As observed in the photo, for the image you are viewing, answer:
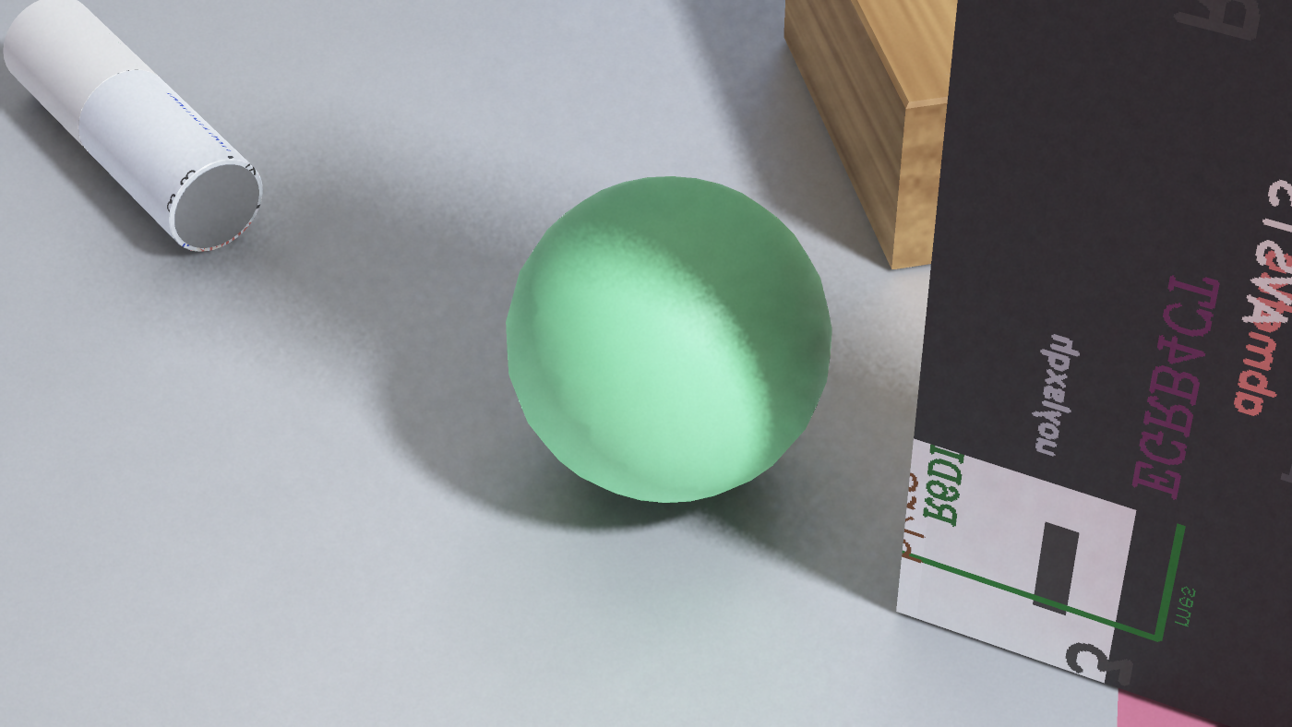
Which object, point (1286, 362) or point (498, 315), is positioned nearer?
point (1286, 362)

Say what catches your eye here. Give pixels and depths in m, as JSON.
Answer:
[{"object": "battery", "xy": [133, 124], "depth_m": 0.513}]

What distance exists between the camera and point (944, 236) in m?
0.387

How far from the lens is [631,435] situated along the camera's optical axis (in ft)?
1.416

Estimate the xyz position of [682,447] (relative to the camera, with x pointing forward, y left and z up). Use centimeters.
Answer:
(43.3, -0.6, -1.4)

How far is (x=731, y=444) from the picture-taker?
1.426 ft

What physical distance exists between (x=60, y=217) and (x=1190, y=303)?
247 millimetres

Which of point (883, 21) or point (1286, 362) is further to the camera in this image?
point (883, 21)

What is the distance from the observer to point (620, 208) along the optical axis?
438 millimetres

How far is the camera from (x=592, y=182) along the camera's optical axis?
1.745 feet

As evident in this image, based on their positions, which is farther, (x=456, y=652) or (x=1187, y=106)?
(x=456, y=652)

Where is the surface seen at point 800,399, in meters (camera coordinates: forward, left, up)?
(0.440, -0.026, -0.006)

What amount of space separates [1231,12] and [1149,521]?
9.5 cm

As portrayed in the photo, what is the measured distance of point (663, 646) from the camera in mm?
440

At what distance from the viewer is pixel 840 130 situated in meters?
0.533

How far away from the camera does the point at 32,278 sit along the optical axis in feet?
1.671

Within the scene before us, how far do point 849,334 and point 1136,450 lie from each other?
4.27 inches

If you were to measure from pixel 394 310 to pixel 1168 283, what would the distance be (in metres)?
0.178
